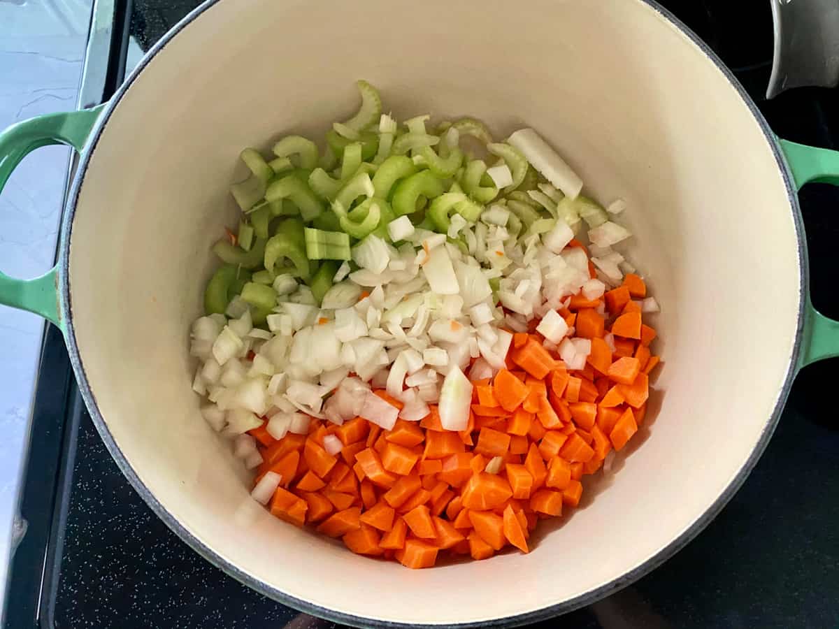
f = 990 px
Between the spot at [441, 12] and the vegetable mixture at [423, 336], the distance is 0.140 metres.
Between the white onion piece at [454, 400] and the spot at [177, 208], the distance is 0.145 metres.
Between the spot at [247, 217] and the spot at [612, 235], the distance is 0.171 metres.
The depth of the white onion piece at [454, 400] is 0.426 metres.
